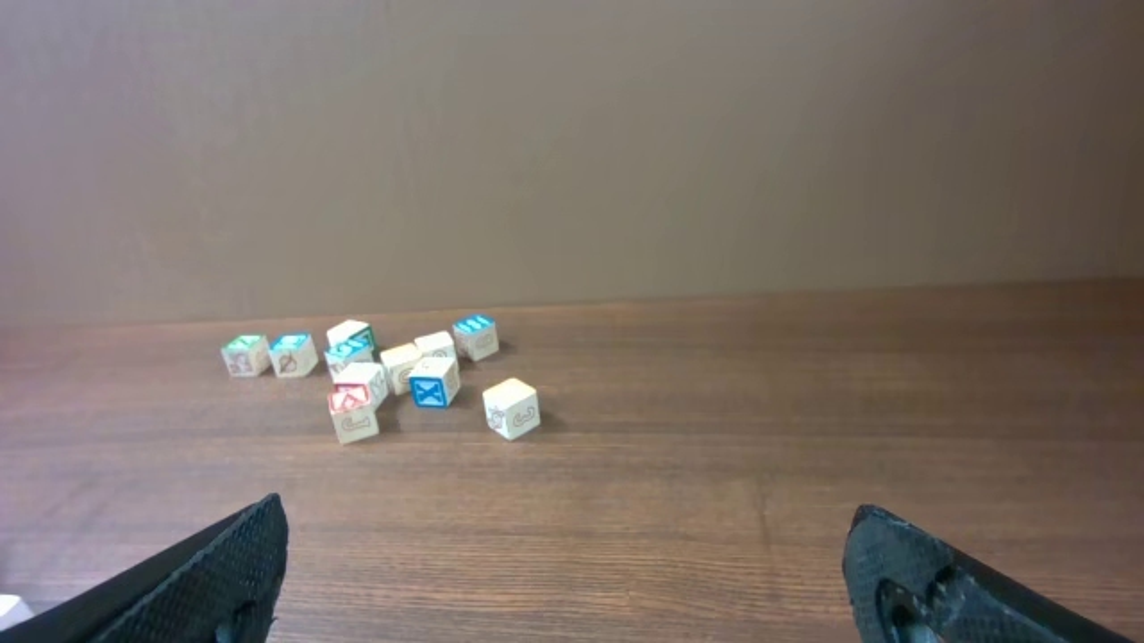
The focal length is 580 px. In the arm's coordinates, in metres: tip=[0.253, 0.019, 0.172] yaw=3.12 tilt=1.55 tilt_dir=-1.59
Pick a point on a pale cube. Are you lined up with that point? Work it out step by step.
Pale cube: pixel (351, 402)
Spot straight below the gripper: below the image
Error right in the image ≈ -0.178 m
Error up in the image ≈ 0.290 m
Image right, in the arm's axes = (cos(yaw), sin(yaw)) = (cos(3.12), sin(3.12)) = (-1.000, 0.022)
Image up, in the arm's axes = (-sin(yaw), cos(yaw)) = (-0.022, -1.000)
Move = error right × image right + error up × image up = -0.178 × (-1.000, 0.022) + 0.290 × (-0.022, -1.000) = (0.172, -0.294) m
New position = tip + move = (0.253, 0.019) + (0.172, -0.294) = (0.425, -0.275) m
Length of the move = √(0.172² + (-0.294)²) = 0.341 m
Lined up (within 0.02 m)? 0.341 ≥ 0.02, so no
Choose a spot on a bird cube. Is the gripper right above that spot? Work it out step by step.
Bird cube: pixel (435, 377)
Spot straight below the gripper: below the image
Error right in the image ≈ -0.121 m
Error up in the image ≈ 0.320 m
Image right, in the arm's axes = (cos(yaw), sin(yaw)) = (cos(3.12), sin(3.12)) = (-1.000, 0.022)
Image up, in the arm's axes = (-sin(yaw), cos(yaw)) = (-0.022, -1.000)
Move = error right × image right + error up × image up = -0.121 × (-1.000, 0.022) + 0.320 × (-0.022, -1.000) = (0.114, -0.323) m
New position = tip + move = (0.253, 0.019) + (0.114, -0.323) = (0.367, -0.304) m
Length of the move = √(0.114² + (-0.323)²) = 0.343 m
Lined up (within 0.02 m)? 0.343 ≥ 0.02, so no
